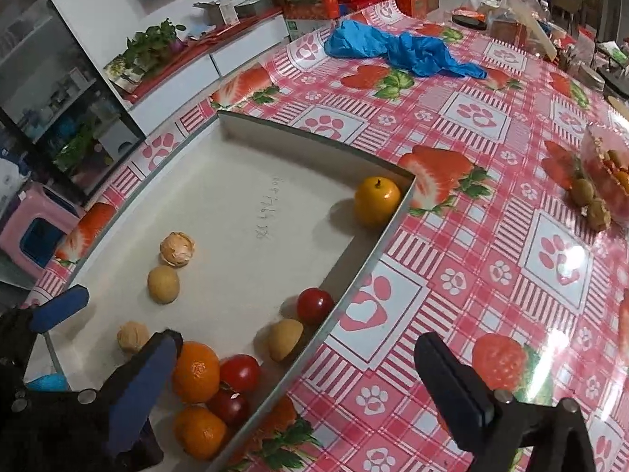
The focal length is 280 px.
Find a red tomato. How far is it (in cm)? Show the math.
Position in the image: (314, 305)
Edges: (306, 324), (320, 289)
Apparent size = sqrt((320 - 306)^2 + (324 - 289)^2) = 38 px
Actual size ≈ 2.2 cm
Depth = focal length * actual size / apparent size = 280 * 2.2 / 38 = 16.2 cm
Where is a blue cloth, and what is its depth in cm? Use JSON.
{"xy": [425, 57], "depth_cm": 27.6}
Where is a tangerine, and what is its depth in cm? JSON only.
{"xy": [197, 367], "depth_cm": 14.7}
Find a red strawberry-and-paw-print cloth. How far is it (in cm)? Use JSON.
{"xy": [484, 290], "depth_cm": 16.1}
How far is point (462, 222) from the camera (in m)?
0.186
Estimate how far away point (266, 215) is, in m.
0.223
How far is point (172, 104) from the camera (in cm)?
127.2
